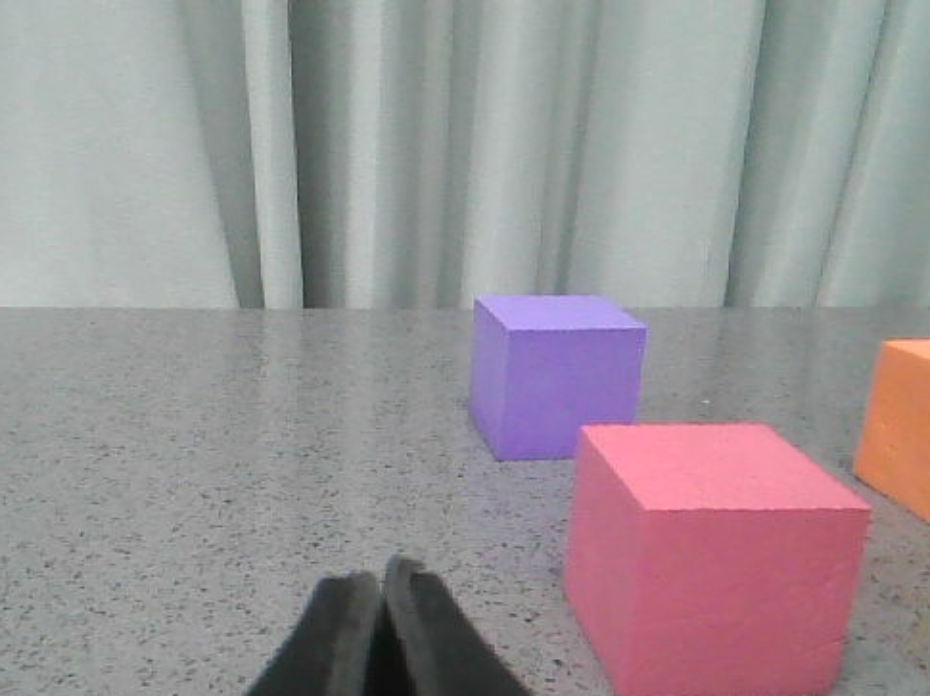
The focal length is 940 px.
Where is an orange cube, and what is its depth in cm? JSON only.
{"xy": [923, 451], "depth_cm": 36.6}
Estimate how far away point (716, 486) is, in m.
0.251
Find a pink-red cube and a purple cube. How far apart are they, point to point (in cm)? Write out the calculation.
Pink-red cube: at (714, 545), depth ~ 24.2 cm
Purple cube: at (557, 359), depth ~ 39.8 cm
Difference in the image plane ~ 5.8 cm
Depth difference = 39.8 - 24.2 = 15.6 cm
Distance = sqrt(difference in the image plane**2 + depth difference**2) = sqrt(5.8**2 + 15.6**2) = 16.6 cm
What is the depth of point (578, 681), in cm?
26.6
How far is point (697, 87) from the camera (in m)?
0.635
